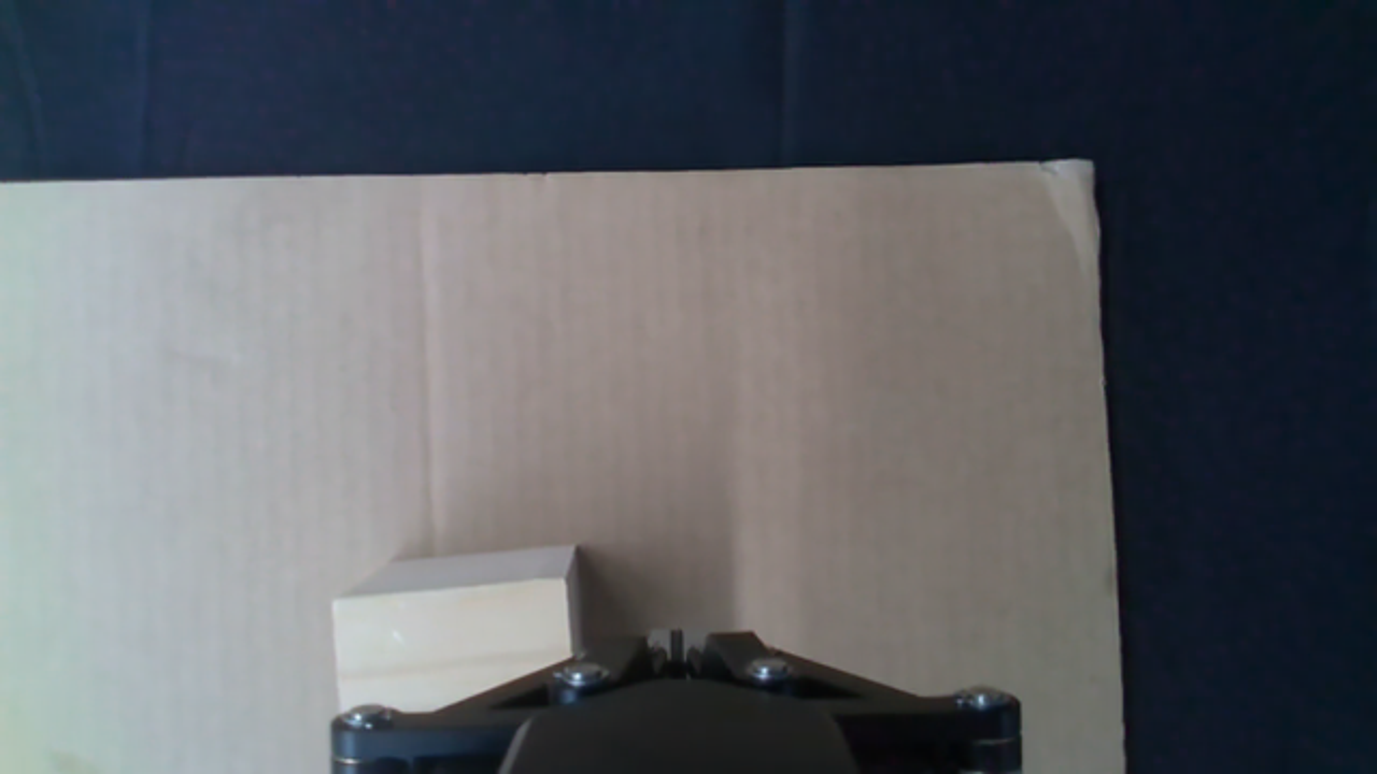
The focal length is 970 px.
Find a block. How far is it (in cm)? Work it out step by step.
Position in the image: (457, 622)
Edges: (337, 642), (577, 621)
Apparent span = sqrt((577 - 337)^2 + (642 - 621)^2) = 241 px
Real span ≈ 6.1 cm
Depth = focal length * real span / apparent span = 970 * 6.1 / 241 = 24.6 cm
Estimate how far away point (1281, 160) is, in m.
0.34
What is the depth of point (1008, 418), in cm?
32.9
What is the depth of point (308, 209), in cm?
31.4
